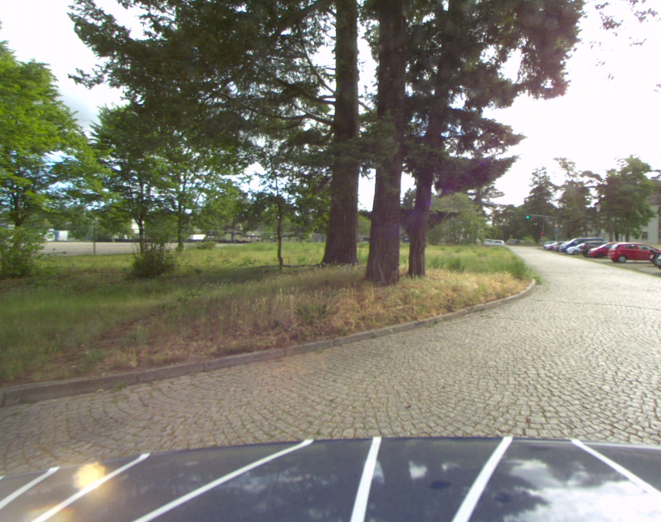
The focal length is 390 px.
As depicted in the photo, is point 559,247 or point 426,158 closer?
point 426,158

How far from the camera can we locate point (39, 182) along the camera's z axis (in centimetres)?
2222

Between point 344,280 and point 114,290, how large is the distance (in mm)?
5811

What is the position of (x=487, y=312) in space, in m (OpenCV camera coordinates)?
(3.74, 1.21, 8.70)

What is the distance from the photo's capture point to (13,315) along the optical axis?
8.13m

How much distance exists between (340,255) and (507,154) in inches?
220

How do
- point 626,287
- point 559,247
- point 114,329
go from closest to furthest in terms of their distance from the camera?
point 114,329 → point 626,287 → point 559,247

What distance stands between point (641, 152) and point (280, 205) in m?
82.9

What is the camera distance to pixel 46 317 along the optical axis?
296 inches

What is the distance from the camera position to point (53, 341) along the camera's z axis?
612 cm

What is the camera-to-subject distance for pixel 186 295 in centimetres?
990

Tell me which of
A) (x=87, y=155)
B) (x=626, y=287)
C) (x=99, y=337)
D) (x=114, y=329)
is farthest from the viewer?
(x=87, y=155)

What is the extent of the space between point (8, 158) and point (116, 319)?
50.2 feet

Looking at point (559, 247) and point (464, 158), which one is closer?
point (464, 158)

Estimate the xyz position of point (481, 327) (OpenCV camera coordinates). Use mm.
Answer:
(3111, 1346, 7588)

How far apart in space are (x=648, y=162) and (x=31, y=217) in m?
88.2

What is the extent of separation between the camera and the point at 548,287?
45.0 ft

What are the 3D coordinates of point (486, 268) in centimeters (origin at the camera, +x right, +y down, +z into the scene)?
(734, 32, 1721)

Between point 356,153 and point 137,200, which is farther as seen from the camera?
point 137,200

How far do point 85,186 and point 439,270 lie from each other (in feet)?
59.4

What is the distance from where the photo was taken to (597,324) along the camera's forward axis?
24.4 ft

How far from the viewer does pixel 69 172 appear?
2035 cm

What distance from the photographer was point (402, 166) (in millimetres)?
8469
